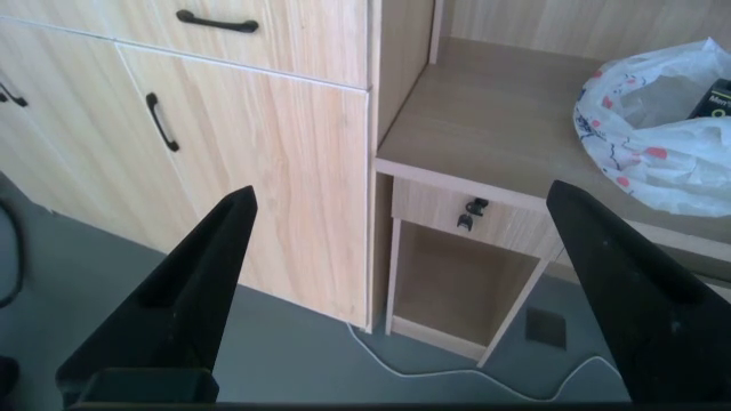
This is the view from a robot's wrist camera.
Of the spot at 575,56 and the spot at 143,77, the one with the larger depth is the spot at 575,56.
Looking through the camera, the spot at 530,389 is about 99.8 cm away.
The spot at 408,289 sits 104.5 cm from the camera.
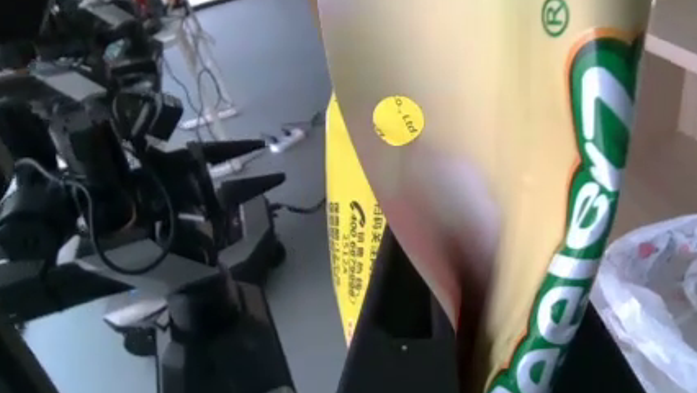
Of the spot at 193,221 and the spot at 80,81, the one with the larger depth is the spot at 80,81.
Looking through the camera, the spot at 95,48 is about 119.3 cm away.
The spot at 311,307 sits 178.4 cm from the camera.
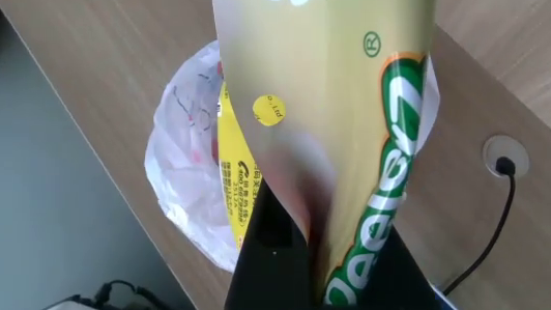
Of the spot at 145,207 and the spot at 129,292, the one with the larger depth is the spot at 129,292.
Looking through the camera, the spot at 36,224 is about 100.5 cm away.
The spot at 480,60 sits 41.0 cm from the camera.
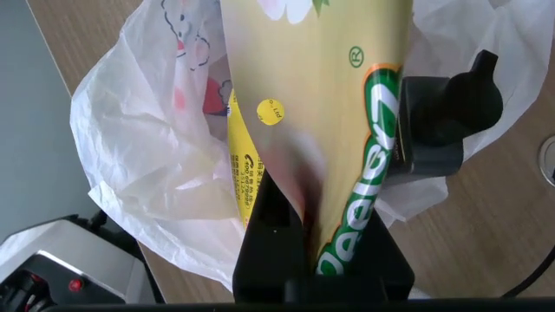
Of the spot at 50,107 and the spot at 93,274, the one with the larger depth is the spot at 50,107.
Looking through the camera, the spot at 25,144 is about 89.0 cm away.
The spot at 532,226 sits 24.2 cm from the camera.
